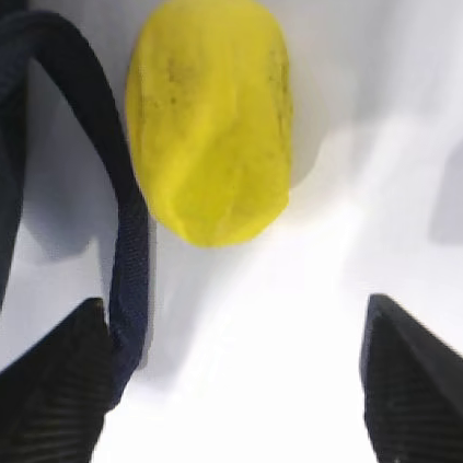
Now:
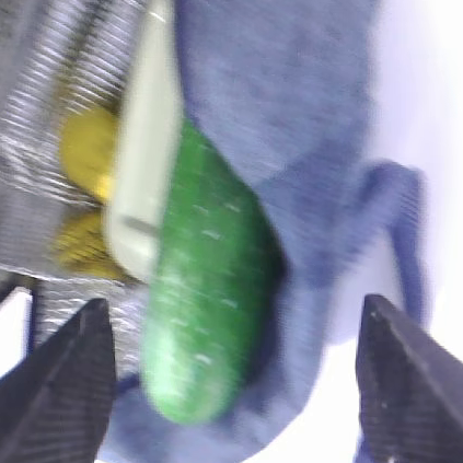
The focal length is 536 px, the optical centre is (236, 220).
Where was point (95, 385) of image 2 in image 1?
on the gripper
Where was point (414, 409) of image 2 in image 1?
on the gripper
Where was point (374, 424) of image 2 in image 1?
on the gripper
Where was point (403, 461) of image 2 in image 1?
on the gripper
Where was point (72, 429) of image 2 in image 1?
on the gripper
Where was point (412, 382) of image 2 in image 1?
on the gripper
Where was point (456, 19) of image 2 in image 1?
out of view
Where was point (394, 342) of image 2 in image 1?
on the gripper
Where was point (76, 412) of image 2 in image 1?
on the gripper
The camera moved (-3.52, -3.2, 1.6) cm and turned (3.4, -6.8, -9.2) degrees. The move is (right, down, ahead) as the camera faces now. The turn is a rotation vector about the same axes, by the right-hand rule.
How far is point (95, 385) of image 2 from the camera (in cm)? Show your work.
Match in image 1: it moves with the camera, so can't triangulate
Depth ≈ 10.7 cm
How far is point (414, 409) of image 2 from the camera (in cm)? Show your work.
Match in image 1: it moves with the camera, so can't triangulate
Depth ≈ 8.8 cm
